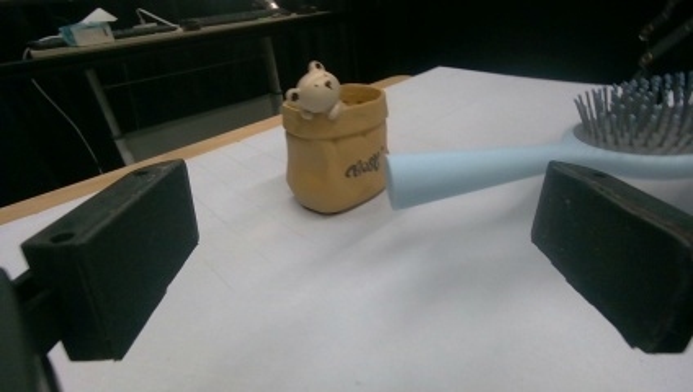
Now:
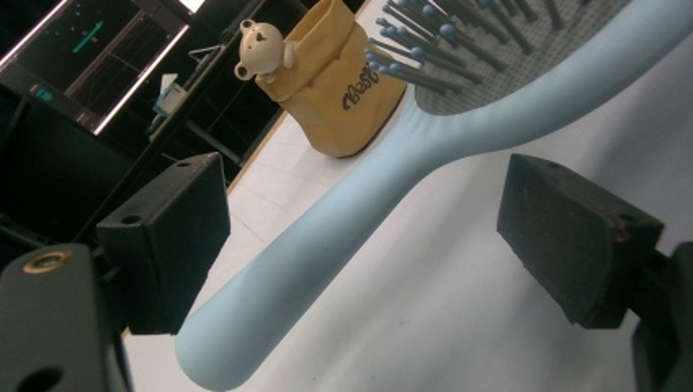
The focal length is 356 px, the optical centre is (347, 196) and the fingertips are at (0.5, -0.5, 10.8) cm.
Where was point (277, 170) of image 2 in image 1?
[222, 182]
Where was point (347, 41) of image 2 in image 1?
[375, 129]
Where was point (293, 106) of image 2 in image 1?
[306, 147]
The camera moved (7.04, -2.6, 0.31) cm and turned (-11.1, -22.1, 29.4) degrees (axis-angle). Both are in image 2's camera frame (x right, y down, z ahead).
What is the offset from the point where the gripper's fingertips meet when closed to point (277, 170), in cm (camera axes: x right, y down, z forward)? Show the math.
In image 1: (222, 182)
Lens distortion: small
With the camera's turn undone = (222, 182) rotated by (11.1, 22.1, -29.4) degrees = (350, 144)
Disparity in x = 350 - 277 = 73 px
Pixels from centre = 350 - 347 = 3 px
Depth = (focal length × move right - pixels from centre × move ahead) / disparity = (356 × 7.04 - 3 × 0.31) / 73 = (2506.24 - 0.93) / 73 = 2505.31 / 73 = 34.3 cm
Right of the camera = (x - centre x) × depth / focal length = (277 - 347) × 34.3 / 356 = -6.7 cm
Down from the camera = (y - centre y) × depth / focal length = (170 - 196) × 34.3 / 356 = -2.5 cm
From the fingertips = (right, down, depth) - fingertips = (-6.7, -2.5, 34.3) - (0.5, -0.5, 10.8) = (-7.2, -2.0, 23.5) cm
Would the fingertips close on that exact spot? no
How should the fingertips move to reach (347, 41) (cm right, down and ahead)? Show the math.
In image 1: (375, 129)
Lens distortion: small
With the camera's turn undone = (375, 129) rotated by (11.1, 22.1, -29.4) degrees = (461, 2)
Disparity in x = 461 - 347 = 114 px
Pixels from centre = 461 - 347 = 114 px
Depth = (focal length × move right - pixels from centre × move ahead) / disparity = (356 × 7.04 - 114 × 0.31) / 114 = (2506.24 - 35.34) / 114 = 2470.9 / 114 = 21.7 cm
Right of the camera = (x - centre x) × depth / focal length = (347 - 347) × 21.7 / 356 = 0.0 cm
Down from the camera = (y - centre y) × depth / focal length = (41 - 196) × 21.7 / 356 = -9.4 cm
From the fingertips = (right, down, depth) - fingertips = (0.0, -9.4, 21.7) - (0.5, -0.5, 10.8) = (-0.5, -8.9, 10.9) cm
Would the fingertips close on that exact spot? no
